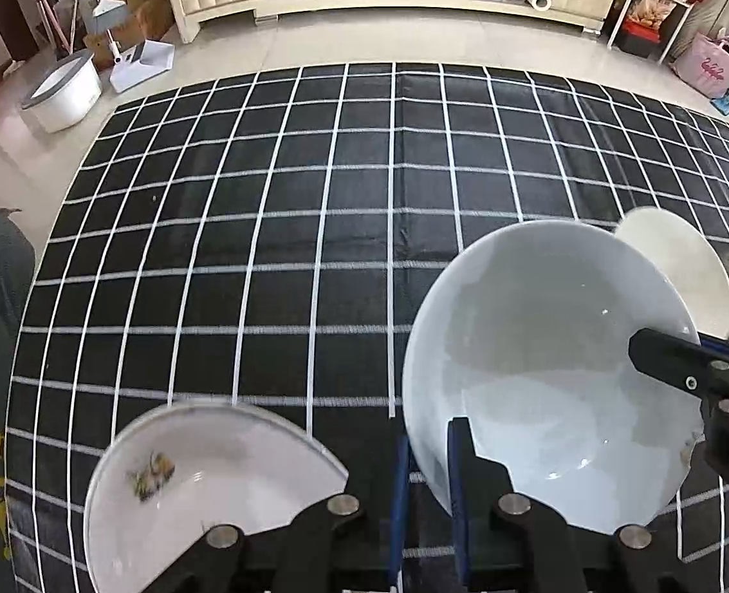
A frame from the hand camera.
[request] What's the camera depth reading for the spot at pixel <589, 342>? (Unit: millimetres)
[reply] 142 millimetres
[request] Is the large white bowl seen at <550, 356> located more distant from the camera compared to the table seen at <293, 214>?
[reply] no
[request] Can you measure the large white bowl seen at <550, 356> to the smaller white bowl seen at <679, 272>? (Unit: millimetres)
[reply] 189 millimetres
